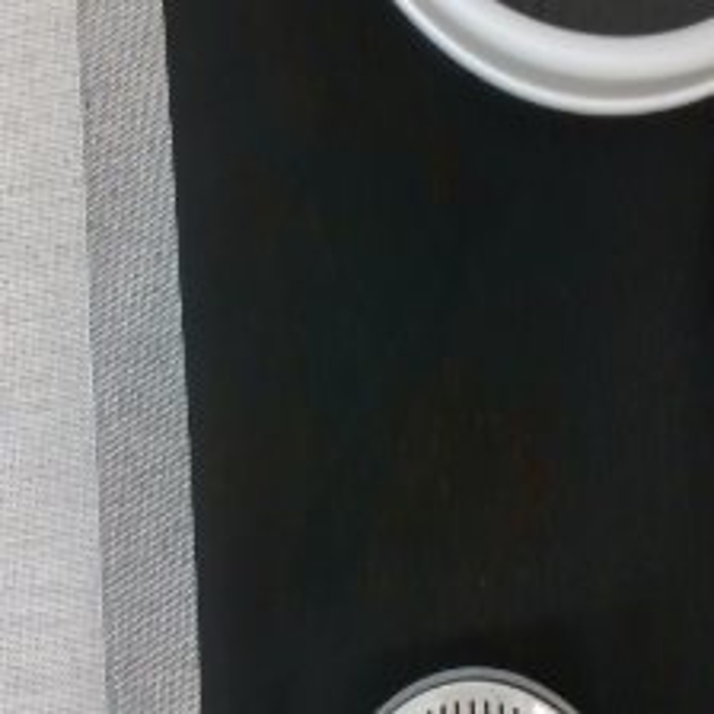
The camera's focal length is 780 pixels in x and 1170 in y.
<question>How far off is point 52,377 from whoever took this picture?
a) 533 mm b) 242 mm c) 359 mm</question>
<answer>c</answer>
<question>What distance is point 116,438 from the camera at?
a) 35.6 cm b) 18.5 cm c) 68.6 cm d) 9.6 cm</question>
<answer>a</answer>
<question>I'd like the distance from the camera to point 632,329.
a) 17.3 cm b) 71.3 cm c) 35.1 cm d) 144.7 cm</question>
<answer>c</answer>
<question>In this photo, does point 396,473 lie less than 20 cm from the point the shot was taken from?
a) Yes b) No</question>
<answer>b</answer>
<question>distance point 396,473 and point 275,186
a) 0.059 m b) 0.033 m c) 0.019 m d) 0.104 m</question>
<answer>d</answer>
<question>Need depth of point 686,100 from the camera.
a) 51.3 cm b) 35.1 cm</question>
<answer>b</answer>
